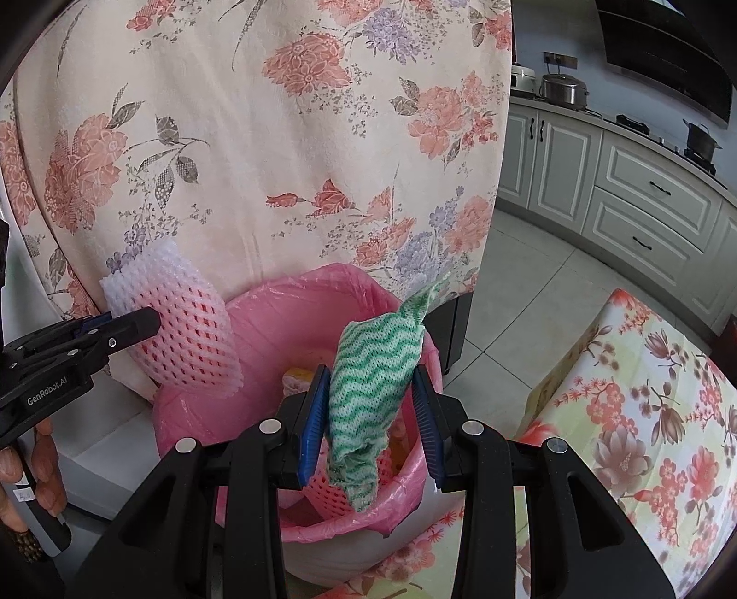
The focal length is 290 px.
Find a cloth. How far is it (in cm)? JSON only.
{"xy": [377, 356], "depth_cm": 10.7}
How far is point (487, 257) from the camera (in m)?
1.36
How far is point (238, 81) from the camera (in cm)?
17.9
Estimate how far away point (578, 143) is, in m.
0.98
